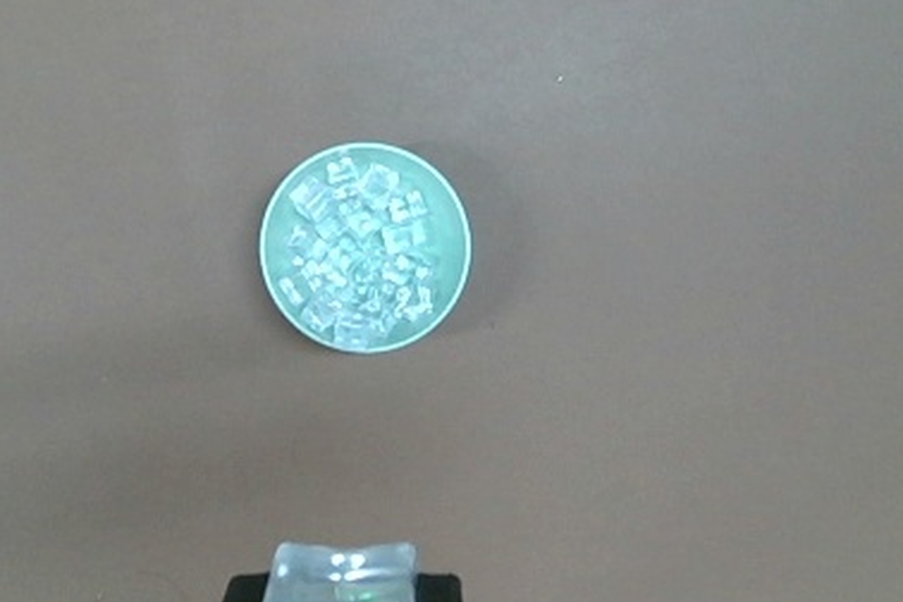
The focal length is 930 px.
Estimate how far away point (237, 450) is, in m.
0.656
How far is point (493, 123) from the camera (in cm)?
62.9
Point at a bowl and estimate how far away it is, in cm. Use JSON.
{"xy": [366, 247], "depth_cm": 60.6}
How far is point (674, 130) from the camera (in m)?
0.631
